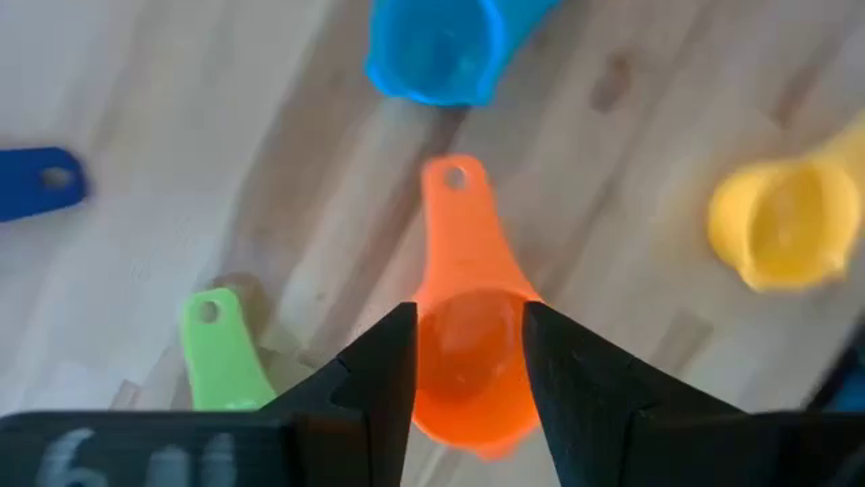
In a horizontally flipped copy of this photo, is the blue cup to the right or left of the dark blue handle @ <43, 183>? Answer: left
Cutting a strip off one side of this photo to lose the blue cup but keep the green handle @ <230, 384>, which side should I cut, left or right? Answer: right
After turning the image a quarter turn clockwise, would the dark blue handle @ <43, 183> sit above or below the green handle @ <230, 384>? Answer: above
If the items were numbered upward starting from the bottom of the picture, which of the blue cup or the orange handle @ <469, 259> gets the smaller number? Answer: the orange handle
